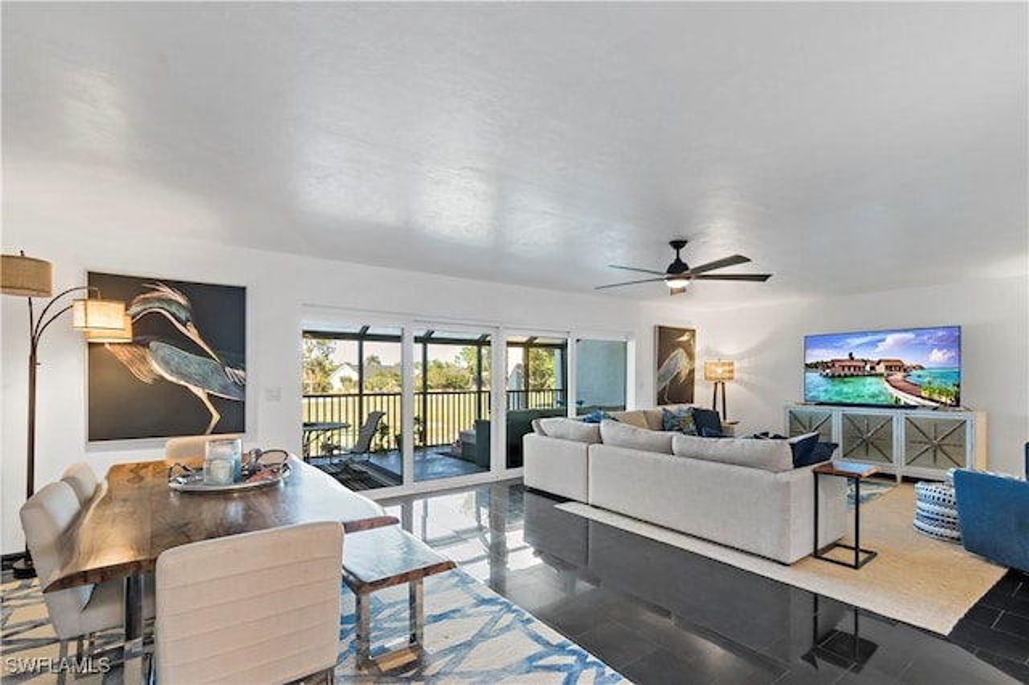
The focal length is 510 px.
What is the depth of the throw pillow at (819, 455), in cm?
392.6
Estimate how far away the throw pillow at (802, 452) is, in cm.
370.3
